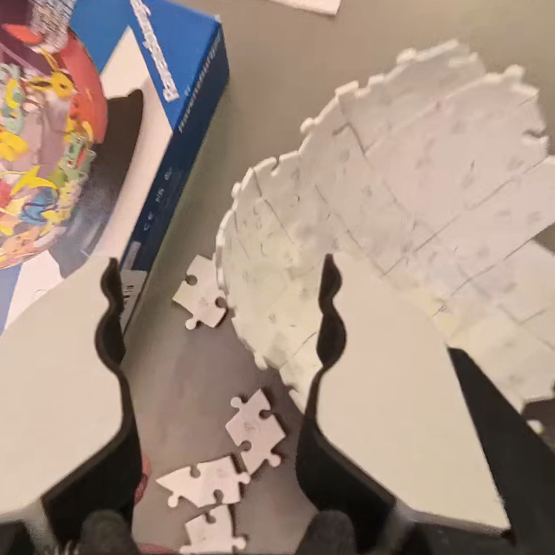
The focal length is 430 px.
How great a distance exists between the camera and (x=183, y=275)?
0.219m

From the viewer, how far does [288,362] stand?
178 millimetres

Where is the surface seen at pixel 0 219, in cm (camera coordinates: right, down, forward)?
(-11.9, -2.5, 17.0)

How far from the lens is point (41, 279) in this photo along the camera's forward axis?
0.170m

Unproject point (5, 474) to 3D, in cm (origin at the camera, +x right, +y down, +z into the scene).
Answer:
(-4.1, 3.0, 5.9)

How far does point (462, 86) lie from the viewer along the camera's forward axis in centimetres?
15.9

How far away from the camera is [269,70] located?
0.221m

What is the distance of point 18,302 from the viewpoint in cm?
17.0

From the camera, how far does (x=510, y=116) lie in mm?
162

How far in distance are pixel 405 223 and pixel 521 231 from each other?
42 mm

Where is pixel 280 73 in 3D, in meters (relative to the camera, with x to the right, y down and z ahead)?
(-0.001, -0.102, 0.221)

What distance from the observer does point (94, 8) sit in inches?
6.73

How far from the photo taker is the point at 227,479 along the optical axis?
0.216 meters
